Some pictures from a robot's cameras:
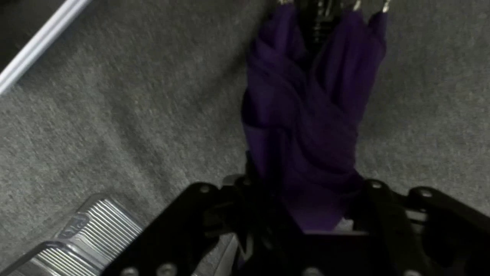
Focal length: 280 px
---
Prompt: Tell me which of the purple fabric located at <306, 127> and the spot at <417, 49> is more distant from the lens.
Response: the spot at <417, 49>

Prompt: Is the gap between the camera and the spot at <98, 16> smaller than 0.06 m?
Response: no

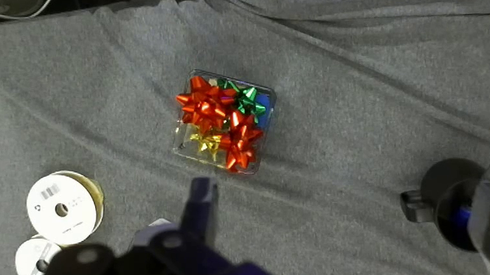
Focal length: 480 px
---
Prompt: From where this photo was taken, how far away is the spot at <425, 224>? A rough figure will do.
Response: 0.61 m

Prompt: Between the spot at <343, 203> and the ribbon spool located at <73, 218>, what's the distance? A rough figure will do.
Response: 0.38 m

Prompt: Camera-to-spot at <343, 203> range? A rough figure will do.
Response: 0.62 m

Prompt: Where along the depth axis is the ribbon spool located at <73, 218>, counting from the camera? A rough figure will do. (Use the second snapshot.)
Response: 0.69 m

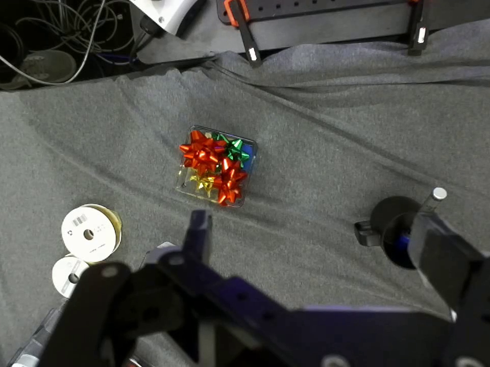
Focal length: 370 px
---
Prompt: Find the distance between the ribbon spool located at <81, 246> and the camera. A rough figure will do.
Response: 0.69 m

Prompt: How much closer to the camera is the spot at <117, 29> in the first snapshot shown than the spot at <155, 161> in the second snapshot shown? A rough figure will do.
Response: 0.52 m

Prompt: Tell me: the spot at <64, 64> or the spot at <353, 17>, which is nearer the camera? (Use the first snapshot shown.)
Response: the spot at <353, 17>

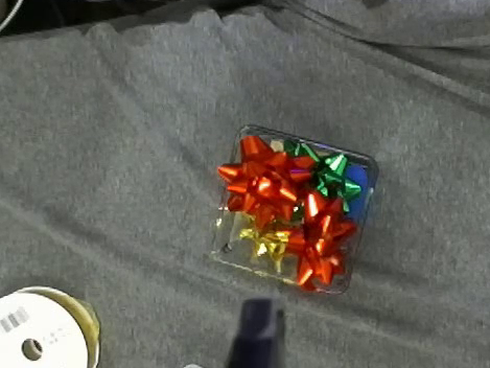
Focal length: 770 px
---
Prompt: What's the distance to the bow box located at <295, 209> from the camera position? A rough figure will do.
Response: 0.55 m

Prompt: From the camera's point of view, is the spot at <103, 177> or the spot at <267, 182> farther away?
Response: the spot at <103, 177>

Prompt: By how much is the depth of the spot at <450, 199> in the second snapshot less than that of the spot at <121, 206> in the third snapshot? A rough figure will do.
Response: 0.13 m

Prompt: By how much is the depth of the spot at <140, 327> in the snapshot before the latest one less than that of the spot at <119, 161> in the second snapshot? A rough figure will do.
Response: 0.56 m

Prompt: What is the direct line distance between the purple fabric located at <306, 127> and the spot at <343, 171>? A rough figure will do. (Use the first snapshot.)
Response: 0.03 m

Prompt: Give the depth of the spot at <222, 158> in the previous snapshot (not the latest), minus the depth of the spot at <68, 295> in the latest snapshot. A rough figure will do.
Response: -0.16 m

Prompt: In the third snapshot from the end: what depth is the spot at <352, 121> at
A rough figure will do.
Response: 0.60 m

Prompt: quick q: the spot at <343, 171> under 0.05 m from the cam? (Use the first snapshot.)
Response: no

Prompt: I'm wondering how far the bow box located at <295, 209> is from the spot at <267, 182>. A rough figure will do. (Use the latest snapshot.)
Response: 0.03 m

